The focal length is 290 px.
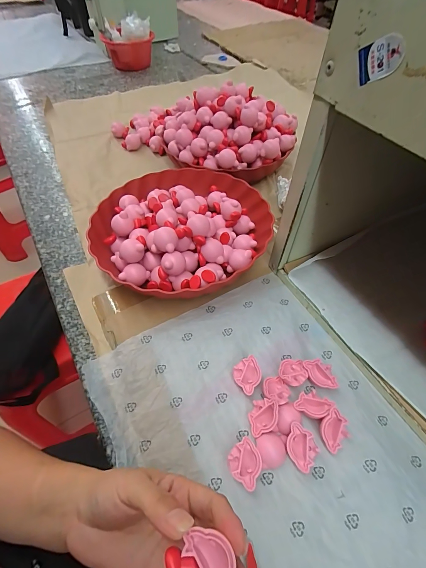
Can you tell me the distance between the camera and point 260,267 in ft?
1.276

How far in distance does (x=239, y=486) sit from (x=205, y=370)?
0.105m

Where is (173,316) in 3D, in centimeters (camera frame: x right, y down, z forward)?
(-4.8, 3.9, 34.2)

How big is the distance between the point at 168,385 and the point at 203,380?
1.44 inches

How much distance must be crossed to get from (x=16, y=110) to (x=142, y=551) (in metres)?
0.907

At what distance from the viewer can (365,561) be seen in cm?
21.6

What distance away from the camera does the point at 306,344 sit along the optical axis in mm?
326

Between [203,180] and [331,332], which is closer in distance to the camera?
[331,332]

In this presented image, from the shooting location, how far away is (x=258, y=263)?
387 mm

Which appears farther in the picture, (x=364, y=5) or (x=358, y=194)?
(x=358, y=194)

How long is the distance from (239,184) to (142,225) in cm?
16.6

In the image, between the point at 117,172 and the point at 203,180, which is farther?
the point at 117,172

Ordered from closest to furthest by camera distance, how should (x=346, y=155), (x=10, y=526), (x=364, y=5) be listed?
(x=364, y=5), (x=10, y=526), (x=346, y=155)

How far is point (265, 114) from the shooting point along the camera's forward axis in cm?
51.0

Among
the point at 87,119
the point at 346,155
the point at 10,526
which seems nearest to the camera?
the point at 10,526

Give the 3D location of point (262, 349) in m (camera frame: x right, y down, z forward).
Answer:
(0.055, 0.074, 0.319)

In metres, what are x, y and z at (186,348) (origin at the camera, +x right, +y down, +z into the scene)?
(-0.029, 0.071, 0.315)

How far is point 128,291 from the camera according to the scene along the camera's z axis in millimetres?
370

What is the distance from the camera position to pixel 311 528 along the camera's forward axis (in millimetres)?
227

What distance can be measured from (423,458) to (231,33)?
1.484 meters

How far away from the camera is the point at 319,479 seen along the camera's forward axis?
248 mm

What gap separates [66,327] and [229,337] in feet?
0.646

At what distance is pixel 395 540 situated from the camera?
21.9 cm
